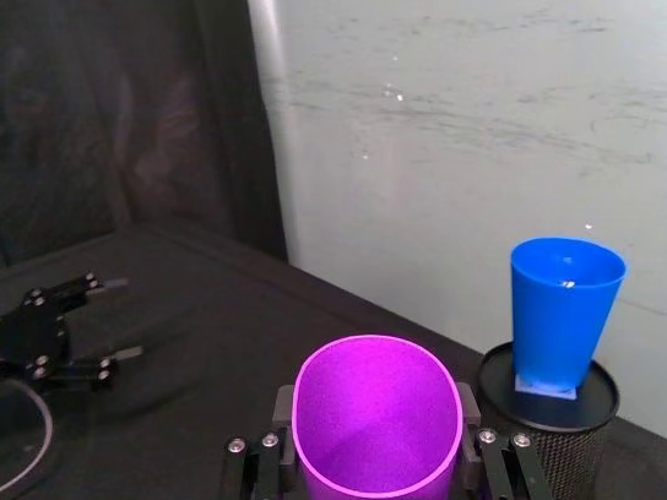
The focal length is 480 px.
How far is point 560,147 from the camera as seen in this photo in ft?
2.002

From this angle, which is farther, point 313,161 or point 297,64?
point 313,161

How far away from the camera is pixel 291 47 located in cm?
92.5

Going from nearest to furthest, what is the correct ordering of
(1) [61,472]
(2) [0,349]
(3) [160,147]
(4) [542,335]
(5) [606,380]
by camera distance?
(4) [542,335] < (5) [606,380] < (2) [0,349] < (1) [61,472] < (3) [160,147]

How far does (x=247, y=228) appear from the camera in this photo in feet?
3.188

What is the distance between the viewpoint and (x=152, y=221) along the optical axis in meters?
0.859

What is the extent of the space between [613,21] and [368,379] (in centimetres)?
54.2

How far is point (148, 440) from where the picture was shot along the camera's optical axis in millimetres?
407

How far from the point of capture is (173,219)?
2.815 ft

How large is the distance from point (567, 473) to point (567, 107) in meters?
0.458

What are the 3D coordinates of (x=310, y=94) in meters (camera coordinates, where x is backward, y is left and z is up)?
(-0.935, 0.044, 0.301)

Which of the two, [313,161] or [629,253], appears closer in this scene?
[629,253]

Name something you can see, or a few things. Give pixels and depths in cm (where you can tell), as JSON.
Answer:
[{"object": "tumbler", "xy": [378, 425], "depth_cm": 17.1}, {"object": "mesh holder", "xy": [559, 450]}]

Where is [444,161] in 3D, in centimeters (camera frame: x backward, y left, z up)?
(-75.4, -17.4, 14.0)

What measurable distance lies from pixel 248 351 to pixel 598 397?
0.334m

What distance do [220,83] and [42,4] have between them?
0.276 m

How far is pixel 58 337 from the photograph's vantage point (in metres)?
0.365

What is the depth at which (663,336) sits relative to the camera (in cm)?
59.9
